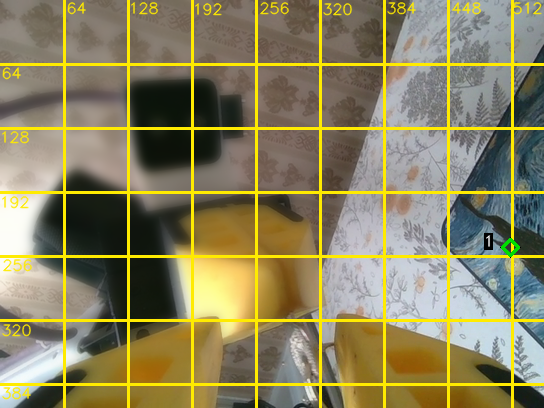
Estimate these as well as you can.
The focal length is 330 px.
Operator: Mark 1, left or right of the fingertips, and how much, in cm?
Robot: Around 12.5 centimeters right.
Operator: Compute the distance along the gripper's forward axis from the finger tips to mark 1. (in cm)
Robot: About 7.8 centimeters along the axis.
